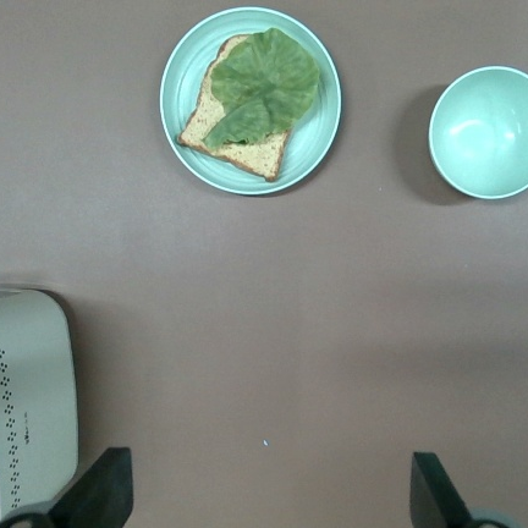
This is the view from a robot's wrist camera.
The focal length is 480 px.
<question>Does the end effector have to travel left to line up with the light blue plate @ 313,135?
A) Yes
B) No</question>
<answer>B</answer>
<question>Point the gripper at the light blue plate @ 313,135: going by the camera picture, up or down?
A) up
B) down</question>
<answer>A</answer>
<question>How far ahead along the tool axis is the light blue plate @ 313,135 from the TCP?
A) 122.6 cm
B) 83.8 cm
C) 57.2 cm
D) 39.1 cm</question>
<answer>D</answer>
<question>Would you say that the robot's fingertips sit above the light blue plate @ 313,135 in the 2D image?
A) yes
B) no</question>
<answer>B</answer>
